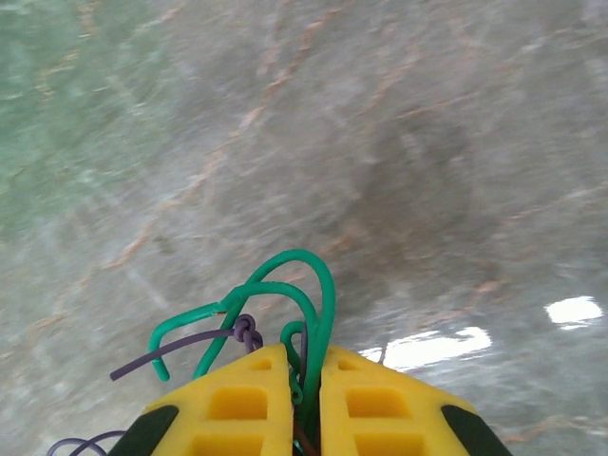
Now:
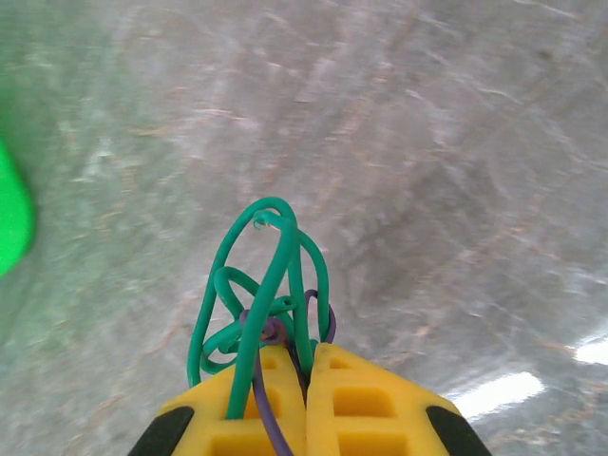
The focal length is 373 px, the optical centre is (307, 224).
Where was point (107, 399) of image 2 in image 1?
[48, 317]
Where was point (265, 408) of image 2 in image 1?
on the gripper
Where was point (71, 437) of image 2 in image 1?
[0, 354]
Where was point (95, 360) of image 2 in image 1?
[32, 268]
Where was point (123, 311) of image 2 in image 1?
[73, 209]
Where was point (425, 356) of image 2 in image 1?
[481, 317]
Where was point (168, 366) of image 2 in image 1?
[131, 286]
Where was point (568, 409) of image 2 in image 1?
out of view
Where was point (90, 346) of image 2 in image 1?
[25, 249]
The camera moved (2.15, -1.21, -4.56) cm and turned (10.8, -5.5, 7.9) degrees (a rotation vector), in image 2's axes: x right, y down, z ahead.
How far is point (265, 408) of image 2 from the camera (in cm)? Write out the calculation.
In image 1: it moves with the camera, so can't triangulate
Estimated depth ≈ 6.3 cm
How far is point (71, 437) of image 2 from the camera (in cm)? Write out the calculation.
In image 1: (0, 354)
Lens distortion: small
Corrected for the turn = (0, 354) rotated by (-10.8, 5.5, -7.9) degrees = (56, 468)
Parallax in y = 468 - 437 = 31 px
Pixels from centre = 468 - 224 = 244 px
Depth = (focal length · move down - pixels from centre · move ahead) / parallax = (373 · (-1.21) - 244 · (-4.56)) / 31 = (-451.33 - (-1112.64)) / 31 = 661.31 / 31 = 21.3 cm
